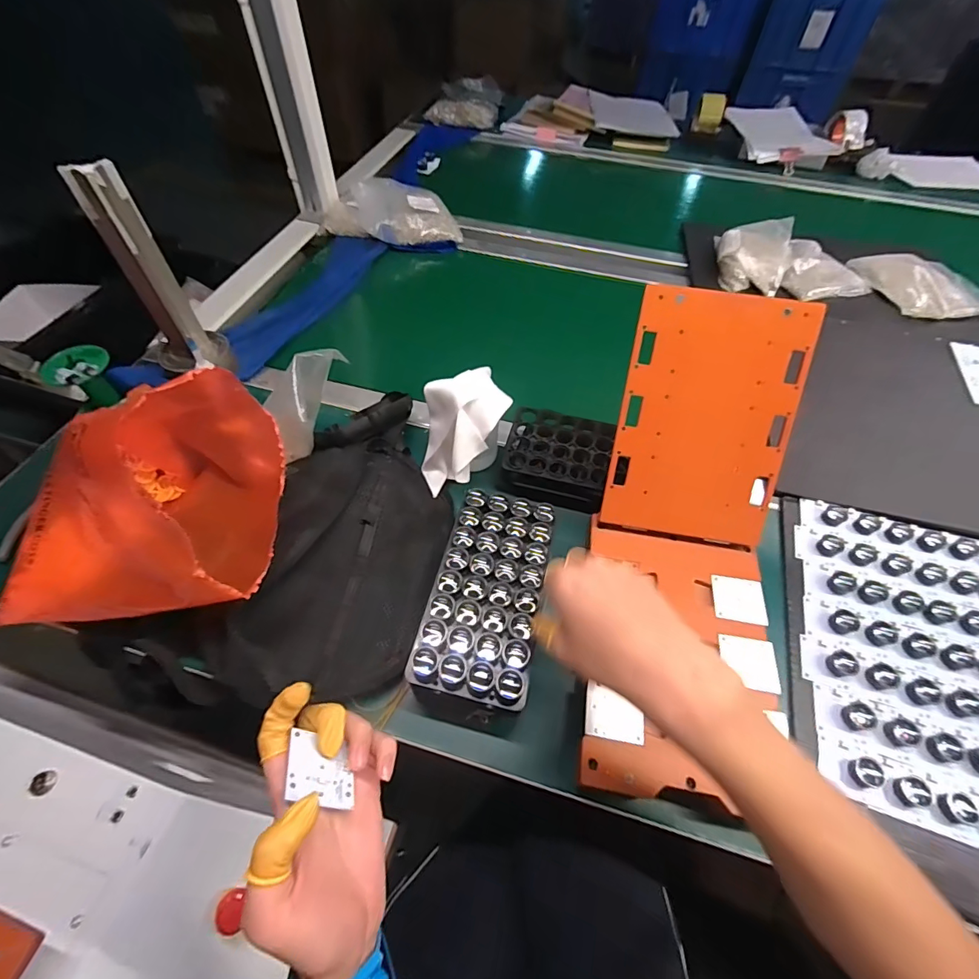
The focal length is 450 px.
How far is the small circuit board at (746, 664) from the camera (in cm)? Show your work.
Opposite edges: (720, 655), (775, 656)
Actual span ≈ 4.9 cm
Span in pixels = √((775 − 720)² + (656 − 655)²) = 55 px
Distance from the camera = focal length × actual span / span in pixels = 450 × 4.9 / 55 = 40.1 cm
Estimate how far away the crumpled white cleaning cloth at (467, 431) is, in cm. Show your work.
Opposite edges: (465, 370), (465, 483)
Actual span ≈ 12.8 cm
Span in pixels = 483 − 370 = 113 px
Distance from the camera = focal length × actual span / span in pixels = 450 × 12.8 / 113 = 51.0 cm
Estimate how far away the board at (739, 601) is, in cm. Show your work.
Opposite edges: (712, 601), (764, 601)
Actual span ≈ 5.0 cm
Span in pixels = 764 − 712 = 52 px
Distance from the camera = focal length × actual span / span in pixels = 450 × 5.0 / 52 = 43.3 cm
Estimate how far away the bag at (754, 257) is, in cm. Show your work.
Opposite edges: (768, 220), (768, 296)
Actual span ≈ 13.8 cm
Span in pixels = 296 − 220 = 76 px
Distance from the camera = focal length × actual span / span in pixels = 450 × 13.8 / 76 = 81.7 cm
